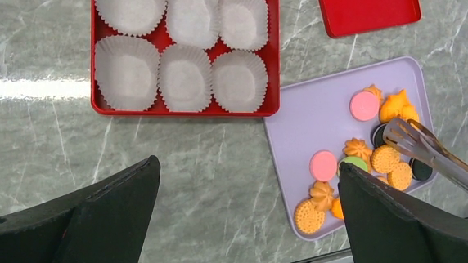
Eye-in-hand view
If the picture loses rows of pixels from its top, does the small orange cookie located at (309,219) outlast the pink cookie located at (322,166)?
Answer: yes
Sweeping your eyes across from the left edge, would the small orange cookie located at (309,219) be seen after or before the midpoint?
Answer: after
